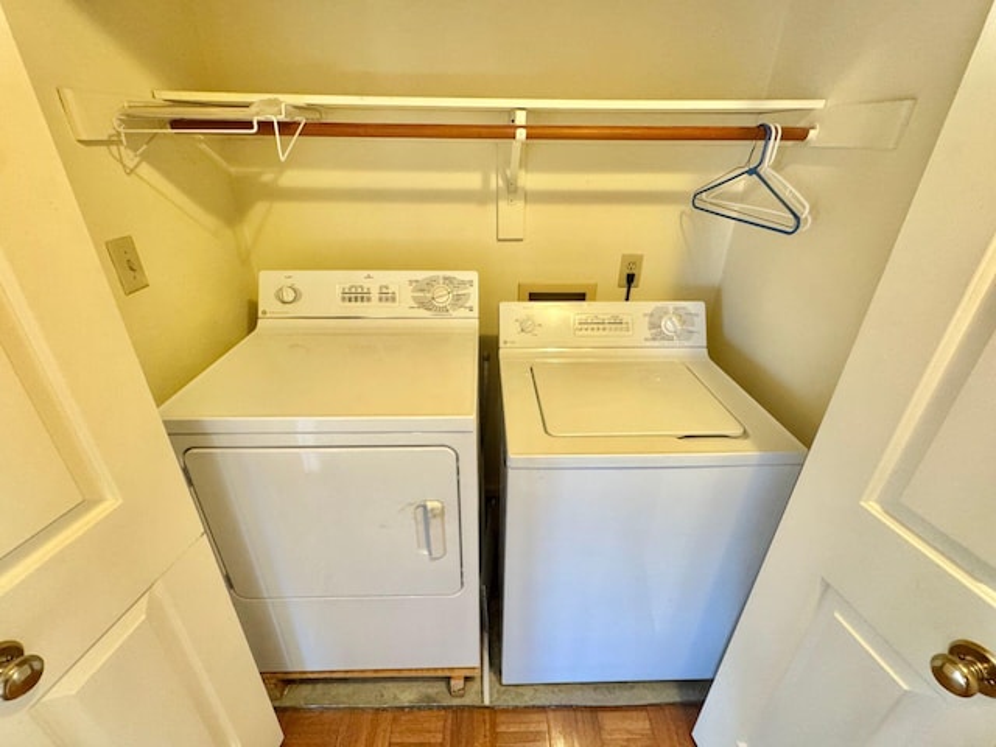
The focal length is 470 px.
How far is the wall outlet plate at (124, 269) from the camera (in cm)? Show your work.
Opposite edges: (116, 237), (137, 292)
Real span: about 14.5 cm
Span in pixels = sqrt((137 - 116)^2 + (292 - 237)^2) = 59 px
Depth = focal length * real span / span in pixels = 470 * 14.5 / 59 = 115.5 cm
